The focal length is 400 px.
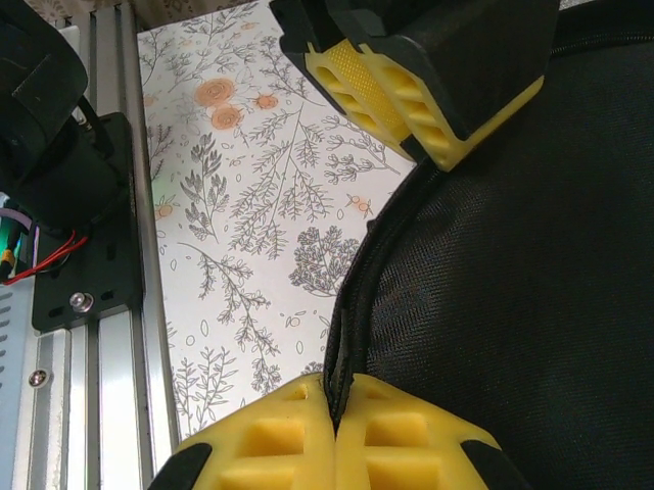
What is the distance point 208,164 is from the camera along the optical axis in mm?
329

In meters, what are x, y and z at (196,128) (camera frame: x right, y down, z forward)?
(-0.118, -0.104, 0.353)

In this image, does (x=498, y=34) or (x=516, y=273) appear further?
(x=516, y=273)

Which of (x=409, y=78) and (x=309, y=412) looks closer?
(x=309, y=412)

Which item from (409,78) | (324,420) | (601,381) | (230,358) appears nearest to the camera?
(324,420)

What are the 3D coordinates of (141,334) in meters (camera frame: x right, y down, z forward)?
(-0.123, 0.058, 0.258)

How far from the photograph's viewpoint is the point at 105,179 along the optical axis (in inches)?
11.30

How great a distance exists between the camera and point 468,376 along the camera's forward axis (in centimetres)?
13.6

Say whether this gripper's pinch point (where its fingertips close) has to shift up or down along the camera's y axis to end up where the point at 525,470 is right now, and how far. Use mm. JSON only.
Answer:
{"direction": "down", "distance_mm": 39}

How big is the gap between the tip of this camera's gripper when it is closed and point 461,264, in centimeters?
7.5

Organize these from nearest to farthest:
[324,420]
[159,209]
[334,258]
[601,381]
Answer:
[324,420] → [601,381] → [334,258] → [159,209]

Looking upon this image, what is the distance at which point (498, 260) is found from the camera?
149mm

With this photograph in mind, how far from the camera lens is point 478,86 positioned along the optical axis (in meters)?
0.103

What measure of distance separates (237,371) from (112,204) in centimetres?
16.0

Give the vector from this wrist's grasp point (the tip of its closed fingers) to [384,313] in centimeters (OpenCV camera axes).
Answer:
(1.8, -1.2, 4.4)

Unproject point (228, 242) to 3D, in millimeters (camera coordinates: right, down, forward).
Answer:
(-73, -2, 287)

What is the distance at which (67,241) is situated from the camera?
283mm

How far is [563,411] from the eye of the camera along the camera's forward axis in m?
0.136

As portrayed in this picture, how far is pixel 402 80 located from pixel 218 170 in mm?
250

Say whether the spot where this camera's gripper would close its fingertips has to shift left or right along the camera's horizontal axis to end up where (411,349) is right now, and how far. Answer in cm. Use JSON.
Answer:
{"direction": "right", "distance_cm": 2.6}

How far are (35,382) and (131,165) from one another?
0.576 ft

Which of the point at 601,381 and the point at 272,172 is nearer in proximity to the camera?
the point at 601,381

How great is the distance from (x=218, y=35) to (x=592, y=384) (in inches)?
17.74

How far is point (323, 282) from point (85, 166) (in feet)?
0.585

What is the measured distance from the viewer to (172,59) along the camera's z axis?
411 mm

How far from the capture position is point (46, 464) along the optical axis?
0.221 metres

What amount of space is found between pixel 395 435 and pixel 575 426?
3.87 inches
